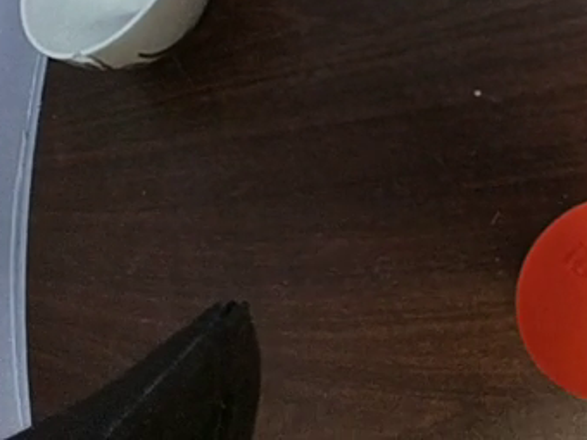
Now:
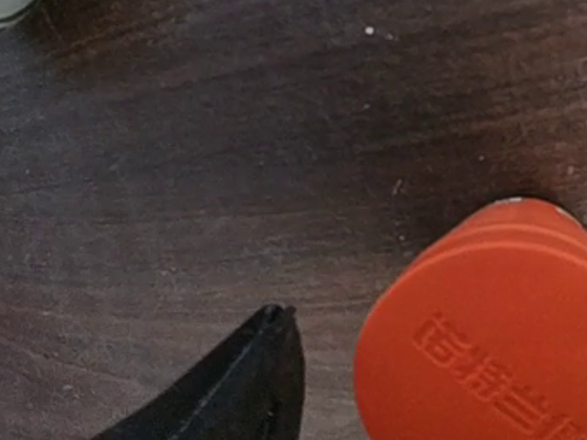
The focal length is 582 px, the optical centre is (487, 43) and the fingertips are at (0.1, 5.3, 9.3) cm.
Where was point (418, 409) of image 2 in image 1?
[563, 315]
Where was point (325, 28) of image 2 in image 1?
[440, 89]
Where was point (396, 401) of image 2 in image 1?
[547, 310]
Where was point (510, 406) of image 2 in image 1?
out of view
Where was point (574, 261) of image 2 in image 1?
out of view
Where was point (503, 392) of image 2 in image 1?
out of view
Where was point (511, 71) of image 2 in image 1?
out of view
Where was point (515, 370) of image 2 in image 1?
out of view
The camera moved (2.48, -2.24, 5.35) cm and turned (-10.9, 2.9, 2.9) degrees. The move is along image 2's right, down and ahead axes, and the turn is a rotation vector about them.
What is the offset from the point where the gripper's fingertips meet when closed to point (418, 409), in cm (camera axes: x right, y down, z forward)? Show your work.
In image 1: (563, 315)
Lens distortion: too large to triangulate
Depth ≈ 8.2 cm
Right of the camera ≈ -1.1 cm
Down from the camera ≈ 6.0 cm
Offset = (right, down, depth) - fingertips = (-1.1, 6.0, 8.2) - (0.1, 5.3, 9.3) = (-1.2, 0.7, -1.1) cm
Between the fingers? yes
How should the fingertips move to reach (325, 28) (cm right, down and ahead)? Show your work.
In image 1: (440, 89)
Lens distortion: small
With the camera's turn undone = (440, 89) rotated by (10.9, -2.9, -2.9) degrees = (410, -19)
Disparity in x = 410 - 325 = 85 px
Pixels from centre = 410 - 487 = -77 px
Depth = (focal length × move right - pixels from centre × move ahead) / disparity = (582 × 2.48 - (-77) × 5.35) / 85 = (1443.36 - (-411.95)) / 85 = 1855.31 / 85 = 21.8 cm
Right of the camera = (x - centre x) × depth / focal length = (325 - 487) × 21.8 / 582 = -6.1 cm
Down from the camera = (y - centre y) × depth / focal length = (28 - 43) × 21.8 / 582 = -0.6 cm
Offset = (right, down, depth) - fingertips = (-6.1, -0.6, 21.8) - (0.1, 5.3, 9.3) = (-6.2, -5.9, 12.5) cm
Between the fingers? no
